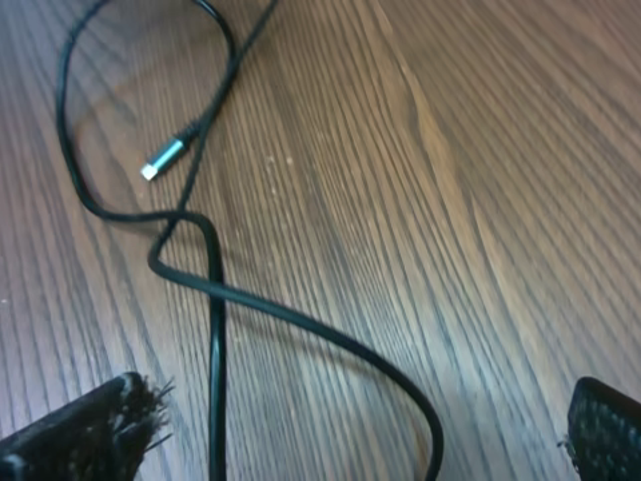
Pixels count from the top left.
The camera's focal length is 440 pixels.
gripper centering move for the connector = 11 centimetres left, then 2 centimetres up
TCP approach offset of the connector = 17 centimetres
